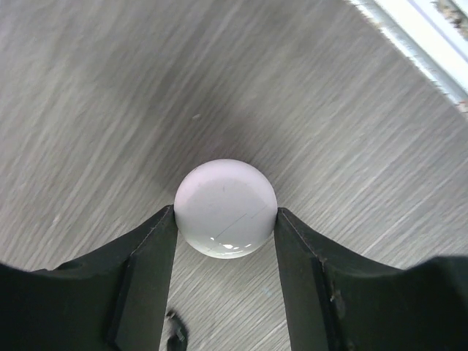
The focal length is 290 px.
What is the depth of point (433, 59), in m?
0.14
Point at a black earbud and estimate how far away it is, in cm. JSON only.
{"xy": [174, 331], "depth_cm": 18.7}
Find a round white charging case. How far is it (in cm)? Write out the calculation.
Position in the image: (225, 197)
Opposite edges: (174, 209), (277, 209)
Size in the image = 277 - 174 = 103 px
Physical size: about 4.9 cm
Depth = focal length * physical size / size in the image = 290 * 4.9 / 103 = 13.8 cm
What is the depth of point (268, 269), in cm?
17.3
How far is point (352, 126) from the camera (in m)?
0.14
